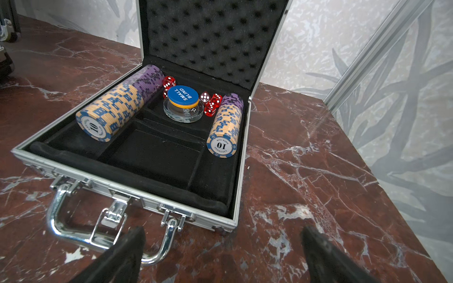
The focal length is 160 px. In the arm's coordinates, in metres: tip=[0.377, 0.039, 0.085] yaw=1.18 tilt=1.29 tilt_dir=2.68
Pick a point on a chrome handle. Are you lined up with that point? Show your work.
Chrome handle: pixel (95, 240)
Spot straight below the gripper: (203, 264)
Error right in the image ≈ -0.092 m
Error up in the image ≈ 0.008 m
Image right, in the arm's axes = (cos(yaw), sin(yaw)) = (cos(1.18), sin(1.18)) = (0.381, 0.925)
Image up, in the arm's axes = (-sin(yaw), cos(yaw)) = (-0.925, 0.381)
Move = error right × image right + error up × image up = -0.092 × (0.381, 0.925) + 0.008 × (-0.925, 0.381) = (-0.042, -0.082) m
Goal = tip + move = (0.377, 0.039) + (-0.042, -0.082) = (0.335, -0.043) m
Length of the move = √((-0.042)² + (-0.082)²) = 0.092 m
Lined up (within 0.02 m)? 0.092 ≥ 0.02, so no
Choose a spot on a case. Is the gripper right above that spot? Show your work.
Case: pixel (208, 41)
Spot straight below the gripper: (203, 264)
Error right in the image ≈ -0.031 m, after correcting for the viewing angle (in raw pixels, the point is right of the landing spot)
Error up in the image ≈ 0.254 m
Image right, in the arm's axes = (cos(yaw), sin(yaw)) = (cos(1.18), sin(1.18)) = (0.381, 0.925)
Image up, in the arm's axes = (-sin(yaw), cos(yaw)) = (-0.925, 0.381)
Move = error right × image right + error up × image up = -0.031 × (0.381, 0.925) + 0.254 × (-0.925, 0.381) = (-0.247, 0.068) m
Goal = tip + move = (0.377, 0.039) + (-0.247, 0.068) = (0.130, 0.107) m
Length of the move = √((-0.247)² + 0.068²) = 0.256 m
Lined up (within 0.02 m)? 0.256 ≥ 0.02, so no
